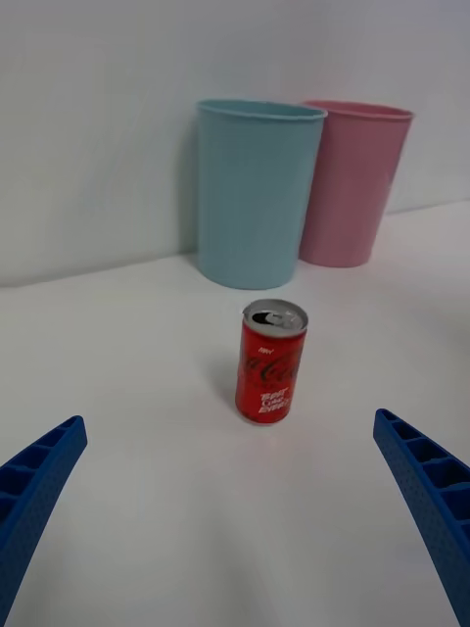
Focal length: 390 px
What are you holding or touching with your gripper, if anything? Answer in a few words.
Nothing at all.
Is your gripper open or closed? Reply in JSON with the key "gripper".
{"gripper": "open"}
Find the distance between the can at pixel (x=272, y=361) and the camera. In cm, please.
30.0cm.
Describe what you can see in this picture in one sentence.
A small red soda can stands on a white surface in front of a light blue bin and a pink bin, with blue gripper fingers at the left and right edges.
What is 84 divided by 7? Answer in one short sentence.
84 divided by 7 is 12.
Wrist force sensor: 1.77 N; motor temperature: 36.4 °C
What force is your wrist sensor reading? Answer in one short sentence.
The wrist force sensor reads 1.77 N.
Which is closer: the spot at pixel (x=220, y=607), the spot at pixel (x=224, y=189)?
The spot at pixel (x=220, y=607).
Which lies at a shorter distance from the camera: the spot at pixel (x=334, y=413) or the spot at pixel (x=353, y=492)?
The spot at pixel (x=353, y=492).
